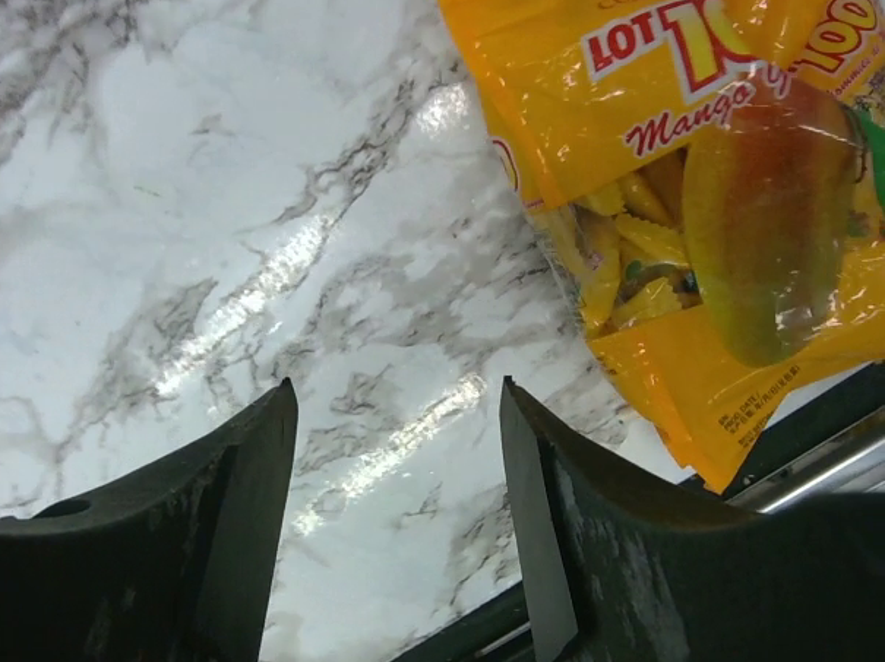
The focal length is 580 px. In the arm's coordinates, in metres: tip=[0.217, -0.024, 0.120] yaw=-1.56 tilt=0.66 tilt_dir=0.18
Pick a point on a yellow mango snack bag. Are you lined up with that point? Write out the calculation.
Yellow mango snack bag: pixel (698, 183)
Going straight down, the gripper lands at: (438, 316)
Gap right in the picture: about 0.081 m
Gap up in the picture: about 0.055 m
Picture right, in the arm's axes = (cos(yaw), sin(yaw)) = (cos(-1.56), sin(-1.56)) = (0.011, -1.000)
Picture up, in the arm's axes = (-sin(yaw), cos(yaw)) = (1.000, 0.011)
Move = gap right * picture right + gap up * picture up = 0.081 * (0.011, -1.000) + 0.055 * (1.000, 0.011) = (0.056, -0.080) m
Target = tip + move = (0.217, -0.024) + (0.056, -0.080) = (0.273, -0.104) m
Distance to move = sqrt(0.056^2 + (-0.080)^2) = 0.098 m
Lined up (within 0.02 m)? 0.098 >= 0.02, so no
